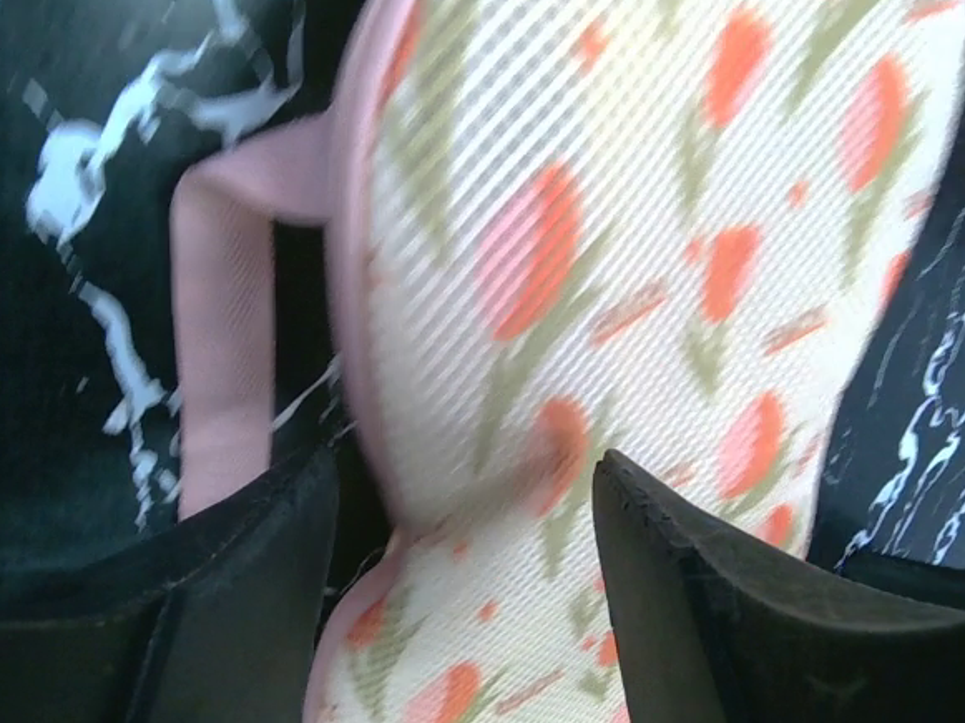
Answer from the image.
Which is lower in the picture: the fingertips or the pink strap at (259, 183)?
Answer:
In the picture, the fingertips appear lower than the pink strap at (259, 183).
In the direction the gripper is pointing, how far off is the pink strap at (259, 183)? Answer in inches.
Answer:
The pink strap at (259, 183): 1.5 in.
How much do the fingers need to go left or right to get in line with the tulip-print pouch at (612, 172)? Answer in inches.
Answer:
Around 1.1 in right.
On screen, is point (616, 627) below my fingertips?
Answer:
Yes.
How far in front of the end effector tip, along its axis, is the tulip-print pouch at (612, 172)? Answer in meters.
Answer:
Estimated 0.034 m.
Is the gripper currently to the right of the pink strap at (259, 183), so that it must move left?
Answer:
yes
